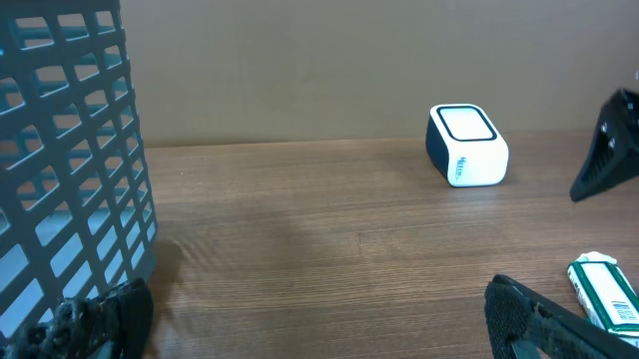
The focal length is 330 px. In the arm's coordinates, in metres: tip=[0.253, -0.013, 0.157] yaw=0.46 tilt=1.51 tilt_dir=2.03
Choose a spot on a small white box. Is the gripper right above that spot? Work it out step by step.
Small white box: at (466, 148)
Spot straight below the gripper: below the image
Gap right in the image ≈ 0.201 m
Gap up in the image ≈ 0.347 m
Image right, in the arm's axes = (cos(yaw), sin(yaw)) = (cos(0.46), sin(0.46)) = (0.896, 0.444)
Image up, in the arm's axes = (-sin(yaw), cos(yaw)) = (-0.444, 0.896)
Move = gap right * image right + gap up * image up = 0.201 * (0.896, 0.444) + 0.347 * (-0.444, 0.896) = (0.026, 0.400) m
Target = tip + move = (0.253, -0.013) + (0.026, 0.400) = (0.279, 0.387) m
Length of the move = sqrt(0.026^2 + 0.400^2) = 0.401 m
Lined up (within 0.02 m)? 0.401 >= 0.02, so no
